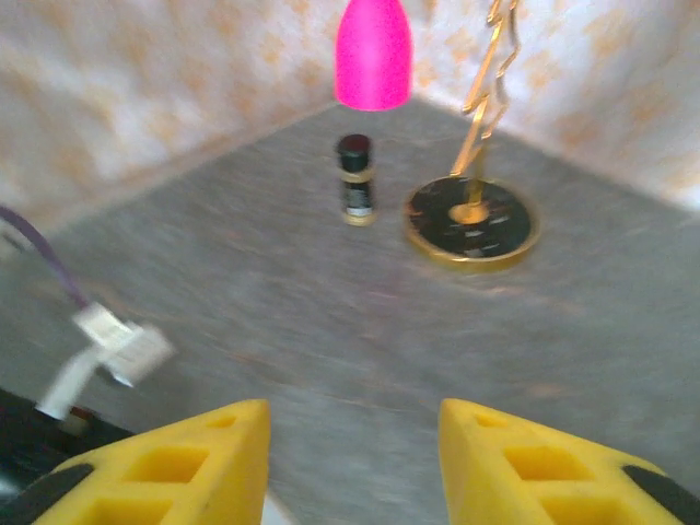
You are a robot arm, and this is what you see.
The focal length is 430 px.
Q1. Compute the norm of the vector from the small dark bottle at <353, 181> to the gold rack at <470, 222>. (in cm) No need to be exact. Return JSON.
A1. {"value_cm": 14}

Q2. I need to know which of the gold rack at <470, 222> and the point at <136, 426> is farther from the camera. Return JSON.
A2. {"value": "gold rack at <470, 222>"}

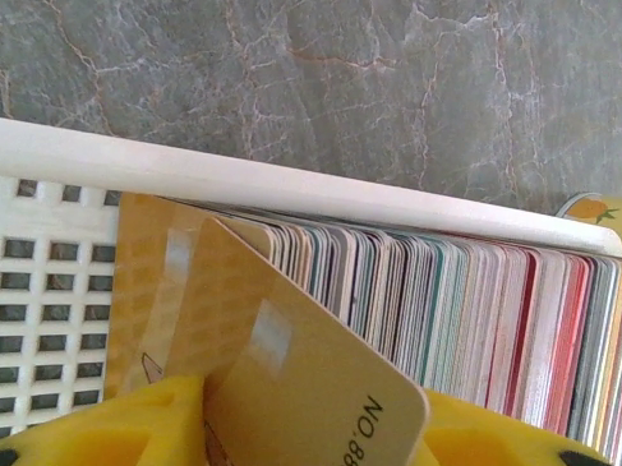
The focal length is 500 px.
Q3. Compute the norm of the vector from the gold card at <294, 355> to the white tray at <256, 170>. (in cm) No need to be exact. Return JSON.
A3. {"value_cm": 4}

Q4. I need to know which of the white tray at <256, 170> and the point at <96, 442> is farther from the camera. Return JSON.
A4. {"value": "white tray at <256, 170>"}

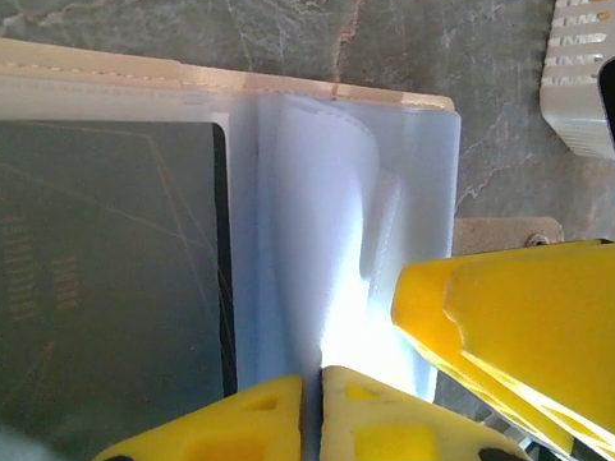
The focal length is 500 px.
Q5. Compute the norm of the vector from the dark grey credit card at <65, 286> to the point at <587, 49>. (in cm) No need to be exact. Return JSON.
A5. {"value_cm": 23}

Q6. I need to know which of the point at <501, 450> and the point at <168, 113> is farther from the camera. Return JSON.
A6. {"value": "point at <168, 113>"}

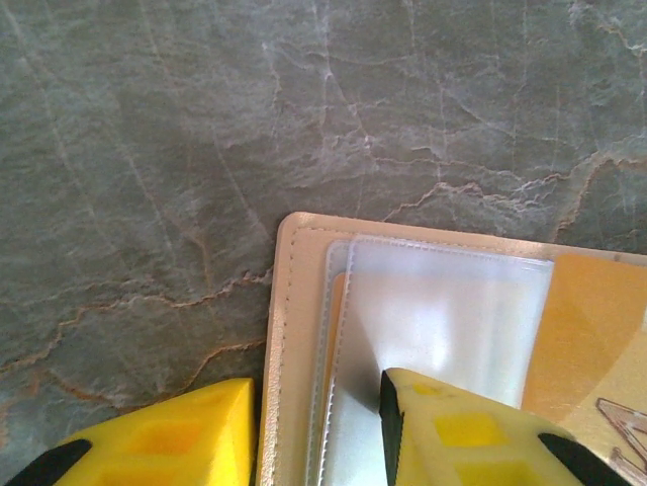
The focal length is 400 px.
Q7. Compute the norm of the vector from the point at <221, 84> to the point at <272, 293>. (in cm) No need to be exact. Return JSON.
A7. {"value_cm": 5}

